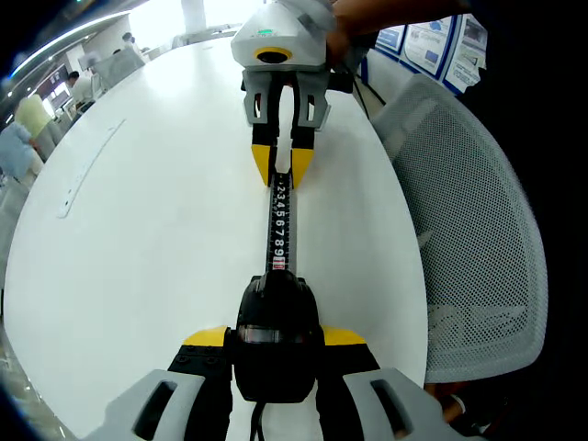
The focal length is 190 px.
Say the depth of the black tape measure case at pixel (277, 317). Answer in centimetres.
9.0
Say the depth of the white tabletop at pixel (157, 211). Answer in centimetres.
21.0
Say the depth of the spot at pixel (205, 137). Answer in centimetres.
26.7
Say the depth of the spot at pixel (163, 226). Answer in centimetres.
20.1
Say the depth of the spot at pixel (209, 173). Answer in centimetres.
23.3
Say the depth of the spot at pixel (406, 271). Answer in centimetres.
17.8
